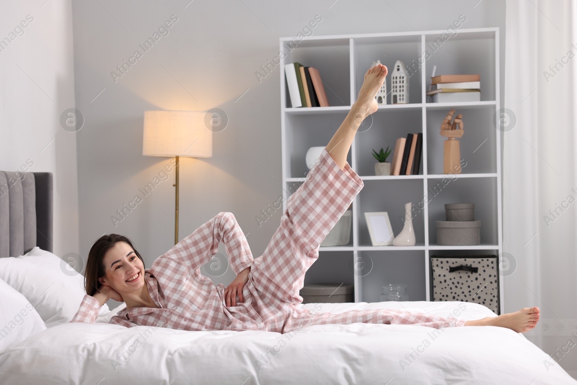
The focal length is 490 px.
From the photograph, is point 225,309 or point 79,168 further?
point 79,168

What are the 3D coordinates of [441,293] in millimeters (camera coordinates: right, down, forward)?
(804, 531, 2576)

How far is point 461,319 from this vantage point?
1.46 meters

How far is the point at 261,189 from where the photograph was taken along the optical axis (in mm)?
2982

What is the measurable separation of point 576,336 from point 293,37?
7.15 ft

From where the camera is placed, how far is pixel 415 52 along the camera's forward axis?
112 inches

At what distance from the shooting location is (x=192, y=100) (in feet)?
9.96

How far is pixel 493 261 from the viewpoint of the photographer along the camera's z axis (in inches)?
98.7

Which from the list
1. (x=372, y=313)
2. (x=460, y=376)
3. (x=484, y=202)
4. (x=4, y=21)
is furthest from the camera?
(x=484, y=202)

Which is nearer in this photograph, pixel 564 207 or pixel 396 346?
pixel 396 346

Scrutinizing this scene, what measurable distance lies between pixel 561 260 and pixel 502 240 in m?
0.33

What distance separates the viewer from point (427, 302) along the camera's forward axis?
6.29 feet

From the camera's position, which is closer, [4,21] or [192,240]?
[192,240]

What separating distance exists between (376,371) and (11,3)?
2.41 meters

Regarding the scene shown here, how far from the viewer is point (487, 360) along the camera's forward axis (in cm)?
104

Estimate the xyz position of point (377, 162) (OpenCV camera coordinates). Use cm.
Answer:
(50, -17, 278)

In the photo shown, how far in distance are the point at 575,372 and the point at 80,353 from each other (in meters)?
2.46

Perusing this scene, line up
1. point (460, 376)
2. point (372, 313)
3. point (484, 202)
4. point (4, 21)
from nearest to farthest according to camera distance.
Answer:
point (460, 376)
point (372, 313)
point (4, 21)
point (484, 202)

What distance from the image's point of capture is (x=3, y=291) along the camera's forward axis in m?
1.48

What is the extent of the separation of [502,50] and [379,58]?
685 millimetres

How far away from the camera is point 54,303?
1.74 metres

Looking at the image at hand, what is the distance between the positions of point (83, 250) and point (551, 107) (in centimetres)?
285

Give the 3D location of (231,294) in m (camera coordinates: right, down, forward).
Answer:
(-0.19, 0.34, 1.61)
